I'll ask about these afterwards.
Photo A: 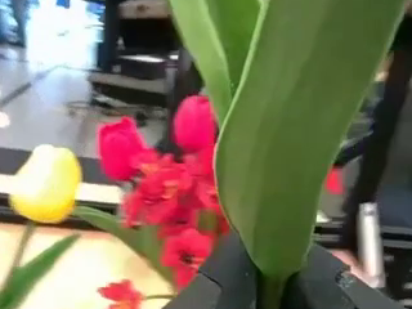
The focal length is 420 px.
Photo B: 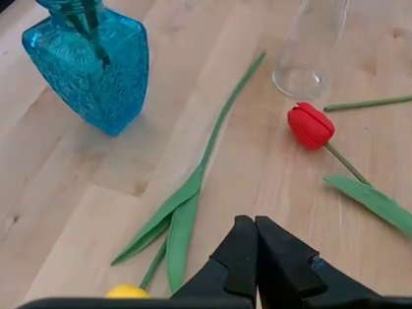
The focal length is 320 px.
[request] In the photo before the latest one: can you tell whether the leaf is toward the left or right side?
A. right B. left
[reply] A. right
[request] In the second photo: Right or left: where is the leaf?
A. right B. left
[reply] A. right
